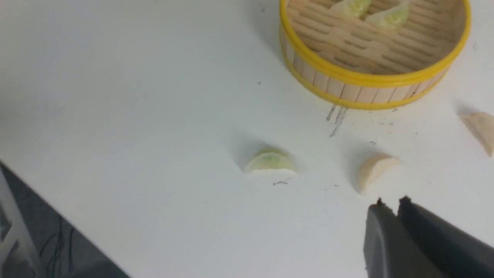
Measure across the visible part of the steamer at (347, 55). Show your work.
True size ≈ 19.8 cm
Edge pixels: (283, 55), (458, 55)
Size in pixels = 458 − 283 = 175 px
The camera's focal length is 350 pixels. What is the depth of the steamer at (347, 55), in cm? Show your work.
Depth = focal length × true size ÷ size in pixels = 350 × 19.8 ÷ 175 = 39.6 cm
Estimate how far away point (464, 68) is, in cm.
44.8
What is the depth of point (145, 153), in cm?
43.1
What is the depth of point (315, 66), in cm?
39.6
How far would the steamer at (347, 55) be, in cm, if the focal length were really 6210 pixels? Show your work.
Depth = focal length × true size ÷ size in pixels = 6210 × 19.8 ÷ 175 = 702.6 cm
